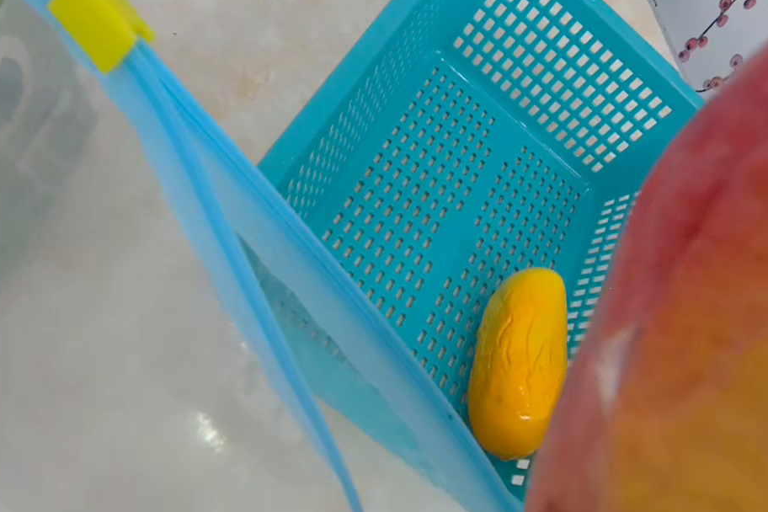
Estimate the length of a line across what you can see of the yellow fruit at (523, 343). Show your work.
Actual size ≈ 11.8 cm
Edges: (502, 460), (537, 268)
Apparent size = √((537 - 502)² + (460 - 268)²) = 195 px
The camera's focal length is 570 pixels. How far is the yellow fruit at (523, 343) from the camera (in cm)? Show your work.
Depth = focal length · actual size / apparent size = 570 · 11.8 / 195 = 34.5 cm
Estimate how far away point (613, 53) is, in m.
0.441
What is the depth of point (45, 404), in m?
0.288
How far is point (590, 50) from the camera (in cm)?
44.3
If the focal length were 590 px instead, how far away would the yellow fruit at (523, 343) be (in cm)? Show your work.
Depth = focal length · actual size / apparent size = 590 · 11.8 / 195 = 35.7 cm
